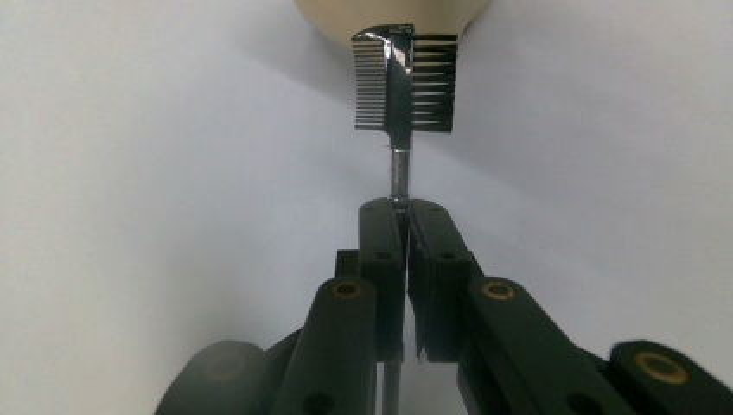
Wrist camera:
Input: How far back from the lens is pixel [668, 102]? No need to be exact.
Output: ~16 centimetres
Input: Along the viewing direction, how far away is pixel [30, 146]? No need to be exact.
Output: ~21 centimetres
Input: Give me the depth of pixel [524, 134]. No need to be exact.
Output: ~17 centimetres
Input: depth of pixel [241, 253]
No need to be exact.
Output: ~18 centimetres
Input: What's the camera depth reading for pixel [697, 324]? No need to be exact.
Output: ~14 centimetres
